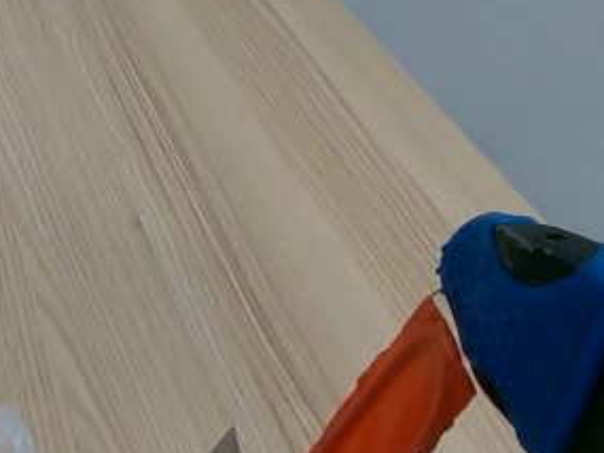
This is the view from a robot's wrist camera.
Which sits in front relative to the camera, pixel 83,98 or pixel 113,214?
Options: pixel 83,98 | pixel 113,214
pixel 113,214
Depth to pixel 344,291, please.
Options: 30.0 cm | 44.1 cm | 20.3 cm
44.1 cm
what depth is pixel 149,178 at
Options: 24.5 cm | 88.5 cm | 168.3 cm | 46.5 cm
46.5 cm
